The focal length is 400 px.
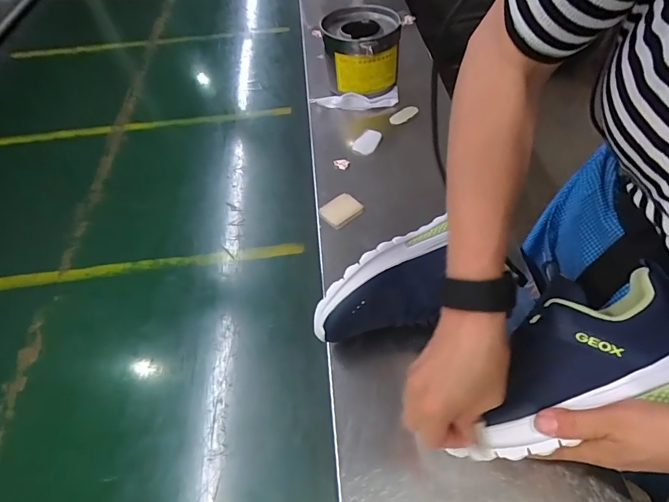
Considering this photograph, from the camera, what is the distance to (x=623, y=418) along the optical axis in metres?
0.267

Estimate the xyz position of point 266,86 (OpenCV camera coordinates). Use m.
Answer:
(-0.147, -0.360, 0.885)

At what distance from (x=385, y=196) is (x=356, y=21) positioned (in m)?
0.369

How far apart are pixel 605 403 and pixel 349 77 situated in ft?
2.091

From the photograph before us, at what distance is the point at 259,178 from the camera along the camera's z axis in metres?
0.712

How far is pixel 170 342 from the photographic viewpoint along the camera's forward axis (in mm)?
516

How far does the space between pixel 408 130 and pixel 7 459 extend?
696 millimetres

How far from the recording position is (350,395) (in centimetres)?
42.6

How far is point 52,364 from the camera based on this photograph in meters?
0.513

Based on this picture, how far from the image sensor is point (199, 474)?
422 mm

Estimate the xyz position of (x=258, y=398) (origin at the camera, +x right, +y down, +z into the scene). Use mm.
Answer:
(-84, 167, 456)

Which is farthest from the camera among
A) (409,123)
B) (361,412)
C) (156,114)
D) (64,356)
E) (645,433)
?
(156,114)

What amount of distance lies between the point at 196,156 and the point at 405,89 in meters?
0.401

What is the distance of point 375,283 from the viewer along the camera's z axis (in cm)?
41.2

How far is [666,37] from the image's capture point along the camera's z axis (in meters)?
0.194

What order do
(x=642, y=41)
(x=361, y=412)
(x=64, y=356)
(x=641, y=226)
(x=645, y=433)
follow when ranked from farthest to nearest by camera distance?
1. (x=64, y=356)
2. (x=361, y=412)
3. (x=641, y=226)
4. (x=645, y=433)
5. (x=642, y=41)

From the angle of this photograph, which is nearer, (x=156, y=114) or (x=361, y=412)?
(x=361, y=412)

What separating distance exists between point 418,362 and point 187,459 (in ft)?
0.941

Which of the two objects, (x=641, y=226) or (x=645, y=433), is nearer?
(x=645, y=433)

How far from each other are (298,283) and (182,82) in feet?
3.505

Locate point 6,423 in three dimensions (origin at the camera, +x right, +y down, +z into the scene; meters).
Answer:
(-0.365, 0.192, 0.469)

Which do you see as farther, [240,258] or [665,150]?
[240,258]

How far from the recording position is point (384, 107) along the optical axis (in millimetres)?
742
